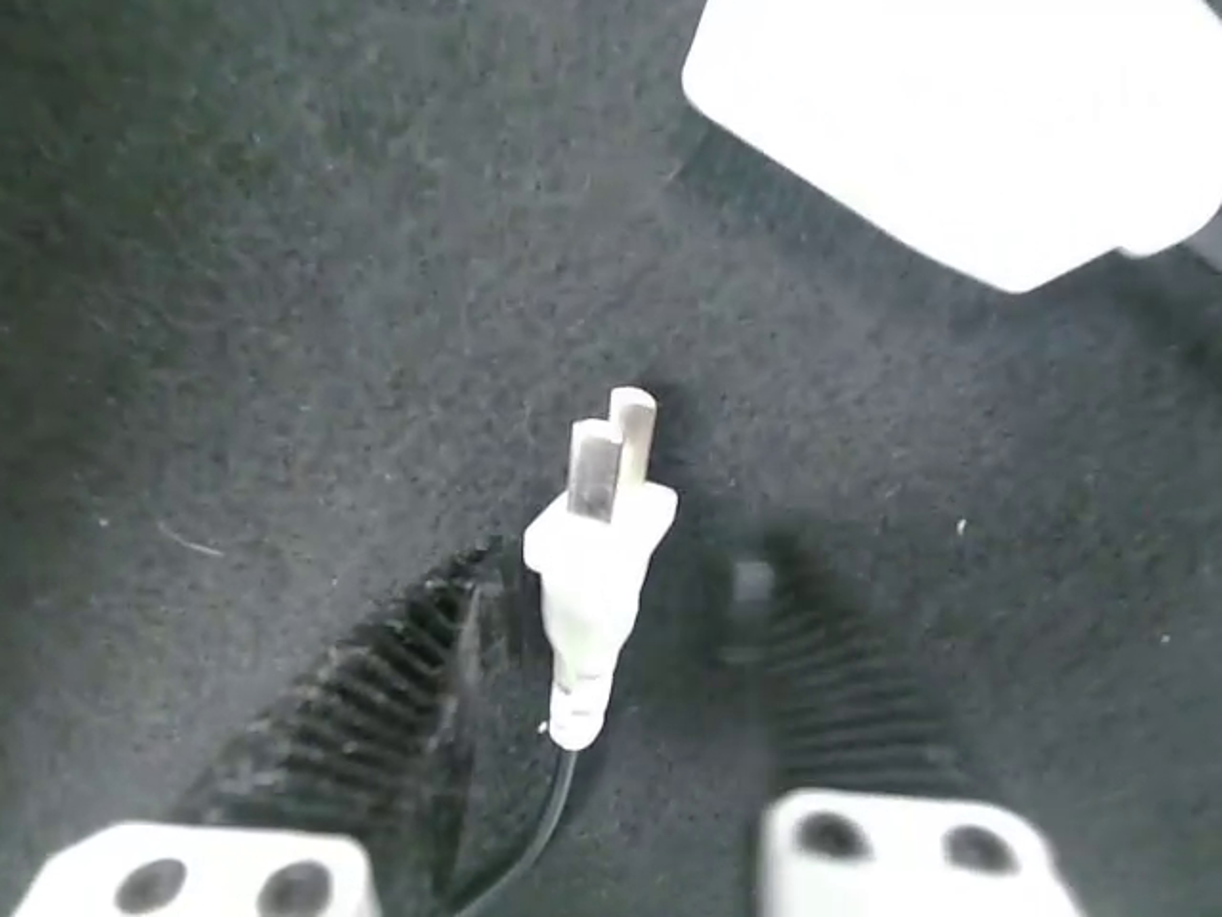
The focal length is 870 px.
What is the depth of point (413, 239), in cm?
11.0
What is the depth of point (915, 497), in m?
0.123
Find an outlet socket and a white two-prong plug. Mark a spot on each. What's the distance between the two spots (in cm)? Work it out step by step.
Outlet socket: pixel (955, 115), depth ≈ 8.9 cm
White two-prong plug: pixel (596, 545), depth ≈ 10.9 cm
Difference in the image plane ≈ 5.9 cm
Depth difference = 10.9 - 8.9 = 2.0 cm
Total distance = √(difference in the image plane² + depth difference²) = √(5.9² + 2.0²) = 6.2 cm
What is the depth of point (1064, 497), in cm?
12.3
